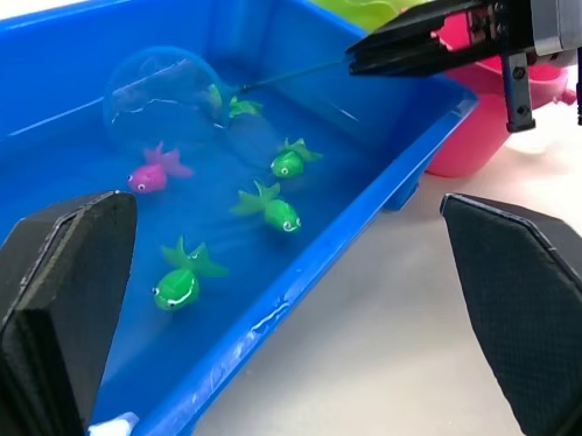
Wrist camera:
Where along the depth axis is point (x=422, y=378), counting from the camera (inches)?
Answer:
Roughly 9.0 inches from the viewpoint.
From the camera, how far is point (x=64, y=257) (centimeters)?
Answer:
The camera is 6.2 centimeters from point (x=64, y=257).
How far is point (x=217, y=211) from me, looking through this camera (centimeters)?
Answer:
It's 24.4 centimeters away.
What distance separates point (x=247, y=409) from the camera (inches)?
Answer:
The depth is 7.5 inches.
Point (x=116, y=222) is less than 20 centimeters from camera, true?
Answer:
yes
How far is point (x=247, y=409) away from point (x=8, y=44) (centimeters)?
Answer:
Roughly 19.7 centimeters.
